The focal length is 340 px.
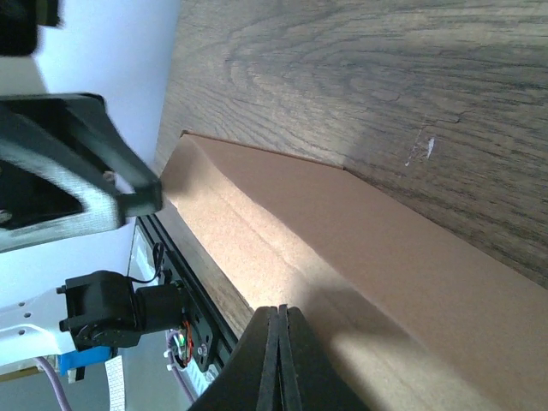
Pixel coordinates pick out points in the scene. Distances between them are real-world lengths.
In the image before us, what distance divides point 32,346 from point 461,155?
1.452 feet

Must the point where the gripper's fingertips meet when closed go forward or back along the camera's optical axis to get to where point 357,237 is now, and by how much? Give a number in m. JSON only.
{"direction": "forward", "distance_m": 0.029}

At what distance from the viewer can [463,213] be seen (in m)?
0.186

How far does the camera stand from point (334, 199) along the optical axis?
164 mm

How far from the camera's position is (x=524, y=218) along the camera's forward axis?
163 mm

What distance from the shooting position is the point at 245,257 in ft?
0.404

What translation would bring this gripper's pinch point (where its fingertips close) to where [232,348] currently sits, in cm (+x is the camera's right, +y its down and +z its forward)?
(-4.7, 13.0, 28.6)

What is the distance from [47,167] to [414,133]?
0.648ft

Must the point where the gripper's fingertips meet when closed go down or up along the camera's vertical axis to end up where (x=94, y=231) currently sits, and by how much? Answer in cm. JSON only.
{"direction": "up", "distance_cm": 2.4}

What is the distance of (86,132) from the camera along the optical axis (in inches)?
6.22

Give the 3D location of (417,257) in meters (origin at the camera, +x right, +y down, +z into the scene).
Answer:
(0.056, 0.020, 0.129)

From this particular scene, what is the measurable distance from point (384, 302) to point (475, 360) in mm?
23

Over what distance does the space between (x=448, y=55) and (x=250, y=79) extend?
219 mm

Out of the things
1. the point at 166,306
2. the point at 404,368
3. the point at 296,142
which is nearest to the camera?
the point at 404,368

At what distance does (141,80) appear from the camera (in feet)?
2.004

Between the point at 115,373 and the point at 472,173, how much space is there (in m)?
0.893

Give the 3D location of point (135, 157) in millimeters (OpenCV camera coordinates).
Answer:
(-63, -22, 152)

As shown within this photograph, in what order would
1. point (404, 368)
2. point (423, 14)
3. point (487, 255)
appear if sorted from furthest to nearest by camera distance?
point (423, 14) > point (487, 255) > point (404, 368)

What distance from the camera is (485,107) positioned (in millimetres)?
178

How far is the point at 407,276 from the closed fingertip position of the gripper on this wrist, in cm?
4.6

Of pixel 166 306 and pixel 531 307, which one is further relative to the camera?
pixel 166 306

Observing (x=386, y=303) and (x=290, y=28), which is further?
(x=290, y=28)

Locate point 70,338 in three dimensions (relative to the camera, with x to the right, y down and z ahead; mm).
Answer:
(-226, 150, 371)

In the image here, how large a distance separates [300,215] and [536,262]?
123mm

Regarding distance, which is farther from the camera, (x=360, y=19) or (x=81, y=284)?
(x=81, y=284)

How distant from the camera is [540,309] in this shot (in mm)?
125

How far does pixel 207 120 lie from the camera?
447 mm
